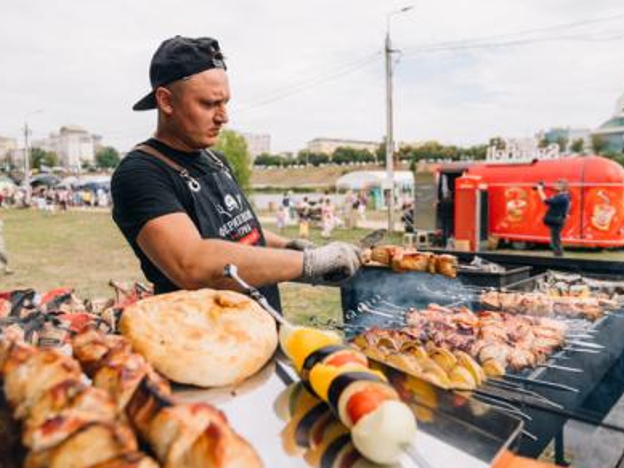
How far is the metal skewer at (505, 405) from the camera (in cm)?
140.0
